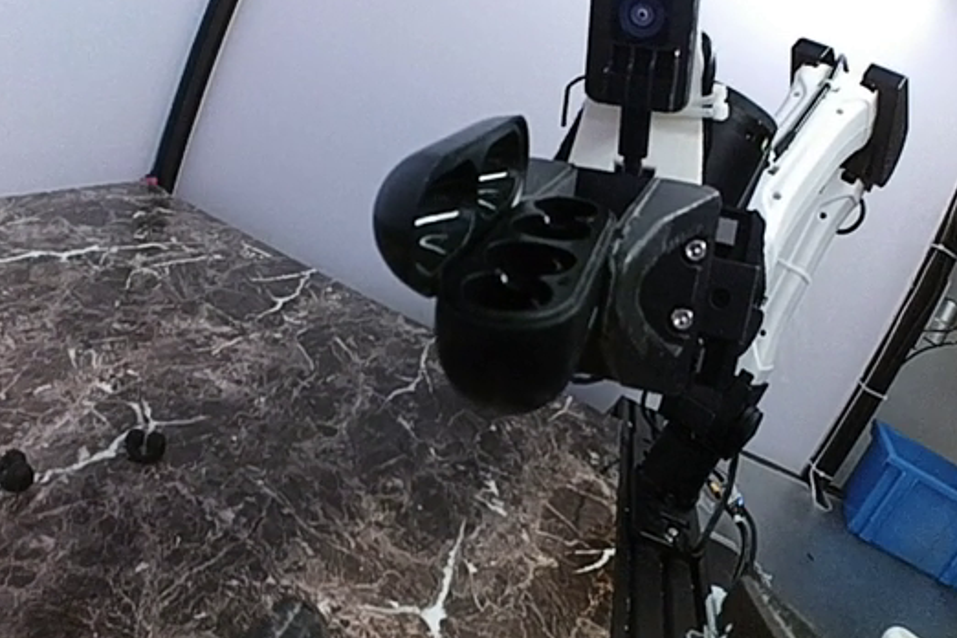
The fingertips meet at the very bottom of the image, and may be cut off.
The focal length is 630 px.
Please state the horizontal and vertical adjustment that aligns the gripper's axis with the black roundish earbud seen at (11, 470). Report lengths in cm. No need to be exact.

left by 27 centimetres, down by 10 centimetres

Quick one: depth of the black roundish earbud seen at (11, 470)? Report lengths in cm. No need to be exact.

25 centimetres

